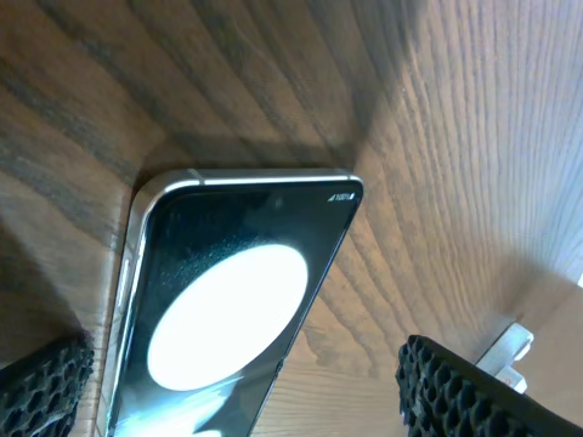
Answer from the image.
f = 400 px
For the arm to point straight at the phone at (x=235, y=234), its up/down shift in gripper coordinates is 3 cm up.
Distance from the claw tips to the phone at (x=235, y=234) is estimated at 3 cm.
